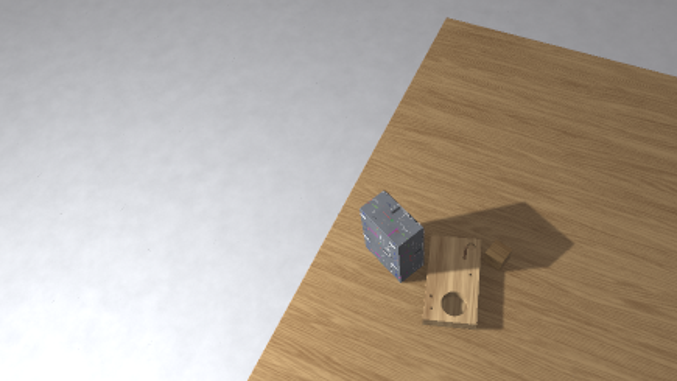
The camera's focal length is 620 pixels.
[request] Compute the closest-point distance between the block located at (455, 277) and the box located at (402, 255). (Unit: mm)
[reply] 8
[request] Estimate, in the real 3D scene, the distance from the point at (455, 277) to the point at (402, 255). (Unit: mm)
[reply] 115
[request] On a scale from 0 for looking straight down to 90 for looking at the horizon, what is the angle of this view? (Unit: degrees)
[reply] 34
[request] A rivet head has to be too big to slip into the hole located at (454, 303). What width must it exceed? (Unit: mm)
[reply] 45
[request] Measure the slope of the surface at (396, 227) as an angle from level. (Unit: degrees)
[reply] 0
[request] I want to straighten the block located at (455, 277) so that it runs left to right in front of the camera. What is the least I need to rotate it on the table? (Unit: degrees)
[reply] 80
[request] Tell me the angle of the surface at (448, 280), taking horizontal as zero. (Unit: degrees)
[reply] 0
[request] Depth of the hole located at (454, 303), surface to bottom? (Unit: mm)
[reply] 21
